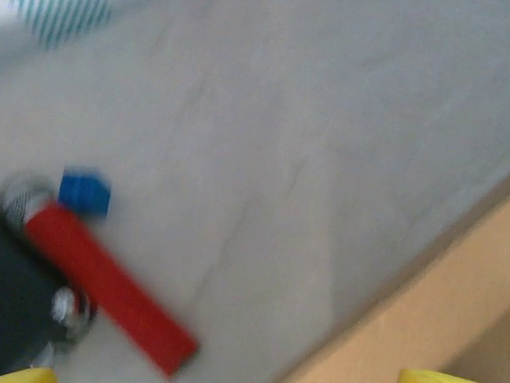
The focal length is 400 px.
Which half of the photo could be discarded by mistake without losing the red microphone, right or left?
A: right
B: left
A: right
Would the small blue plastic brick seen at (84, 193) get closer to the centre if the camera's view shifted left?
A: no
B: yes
B: yes
